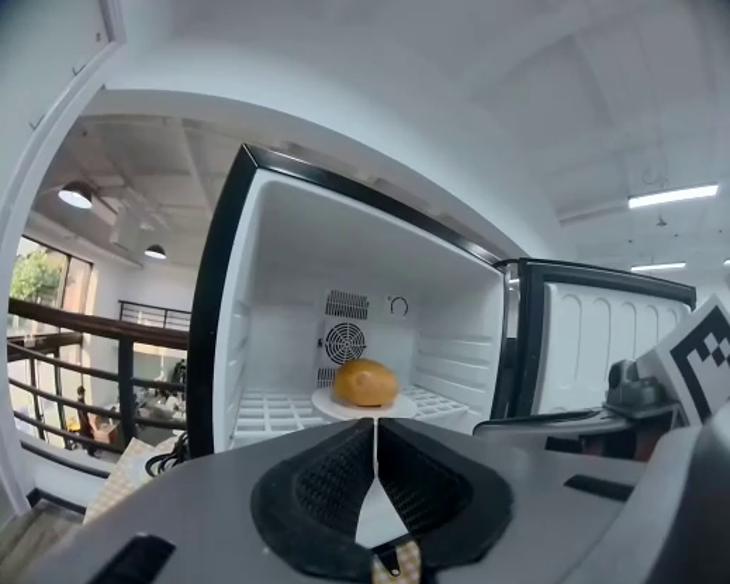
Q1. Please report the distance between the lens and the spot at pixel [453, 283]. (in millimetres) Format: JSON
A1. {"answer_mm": 380}

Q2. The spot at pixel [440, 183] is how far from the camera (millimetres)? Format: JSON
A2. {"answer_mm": 1471}

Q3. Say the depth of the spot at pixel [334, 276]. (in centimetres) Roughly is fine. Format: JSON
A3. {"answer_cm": 40}

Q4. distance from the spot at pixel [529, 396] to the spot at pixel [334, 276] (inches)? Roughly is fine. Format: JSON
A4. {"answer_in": 16}

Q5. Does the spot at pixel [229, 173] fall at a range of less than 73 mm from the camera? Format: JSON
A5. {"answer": false}

